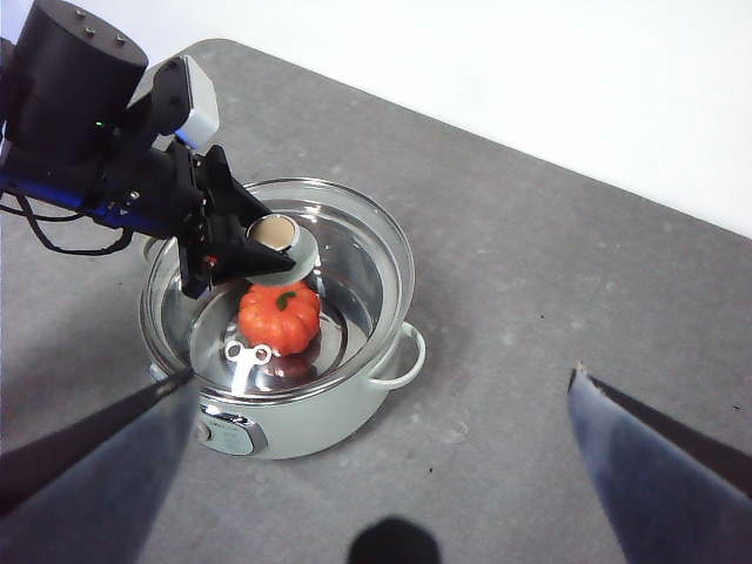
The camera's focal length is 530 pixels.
Is the gripper currently to the right of the orange pumpkin at (279, 316), so that it must move left?
=> yes
How much distance separates the camera from the orange pumpkin at (279, 316) in cm?
=> 50.3 centimetres
